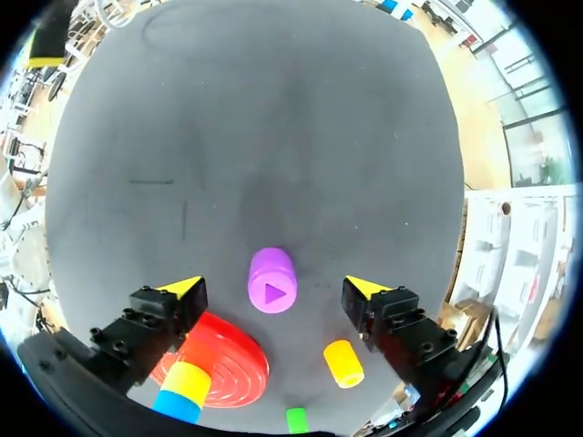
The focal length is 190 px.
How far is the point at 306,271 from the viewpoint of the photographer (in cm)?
16.2

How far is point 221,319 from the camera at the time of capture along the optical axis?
0.161 m

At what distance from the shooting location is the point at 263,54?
5.88 inches

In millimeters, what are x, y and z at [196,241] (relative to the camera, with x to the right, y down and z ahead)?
(-74, 25, 157)

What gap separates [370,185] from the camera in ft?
0.525

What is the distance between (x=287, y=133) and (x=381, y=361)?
0.977 feet

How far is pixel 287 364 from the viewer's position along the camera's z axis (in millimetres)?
167

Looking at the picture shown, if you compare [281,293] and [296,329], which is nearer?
[281,293]

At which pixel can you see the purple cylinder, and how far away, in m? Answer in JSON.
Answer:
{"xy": [271, 279], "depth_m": 0.112}

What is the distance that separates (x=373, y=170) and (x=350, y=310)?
0.404ft

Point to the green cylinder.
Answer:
(297,421)

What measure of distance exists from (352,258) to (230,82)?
0.202m

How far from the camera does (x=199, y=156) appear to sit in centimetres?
15.4

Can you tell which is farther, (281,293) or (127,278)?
(127,278)

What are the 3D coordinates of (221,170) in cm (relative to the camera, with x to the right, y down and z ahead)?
(-5.0, -3.6, 15.5)

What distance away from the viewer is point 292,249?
16.1 cm

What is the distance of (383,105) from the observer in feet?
0.512

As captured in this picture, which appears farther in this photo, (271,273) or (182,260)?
(182,260)

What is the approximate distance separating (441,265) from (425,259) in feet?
0.118

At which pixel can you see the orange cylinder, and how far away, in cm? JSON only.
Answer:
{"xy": [343, 362], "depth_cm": 13.7}
